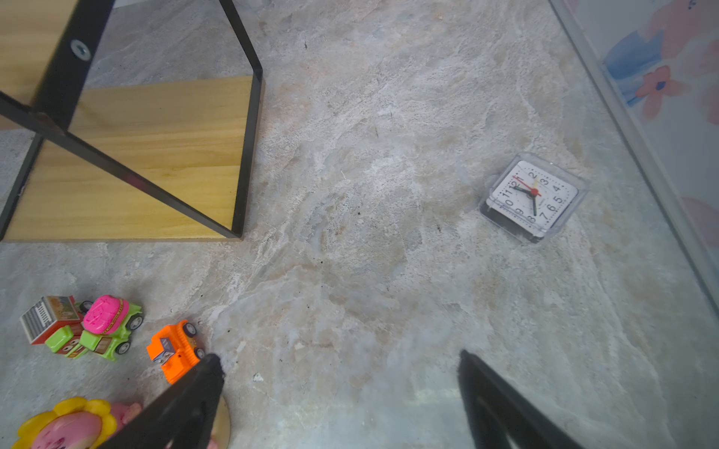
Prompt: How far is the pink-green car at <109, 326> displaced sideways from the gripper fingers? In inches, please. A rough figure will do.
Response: 8 in left

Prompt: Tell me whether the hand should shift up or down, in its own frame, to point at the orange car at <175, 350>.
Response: down

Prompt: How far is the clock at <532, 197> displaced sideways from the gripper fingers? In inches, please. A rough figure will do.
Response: 6 in right

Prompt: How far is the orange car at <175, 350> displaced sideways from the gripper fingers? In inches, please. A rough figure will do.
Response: 5 in left

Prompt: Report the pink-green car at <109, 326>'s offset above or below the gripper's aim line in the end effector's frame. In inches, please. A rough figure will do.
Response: 3 in down

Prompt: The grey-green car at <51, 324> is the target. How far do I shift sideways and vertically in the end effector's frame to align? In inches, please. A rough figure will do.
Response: 10 in left, 3 in down

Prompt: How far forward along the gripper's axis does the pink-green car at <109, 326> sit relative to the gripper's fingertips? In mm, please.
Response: ~98 mm

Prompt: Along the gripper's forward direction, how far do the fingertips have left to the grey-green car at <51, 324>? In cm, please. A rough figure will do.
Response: ~10 cm

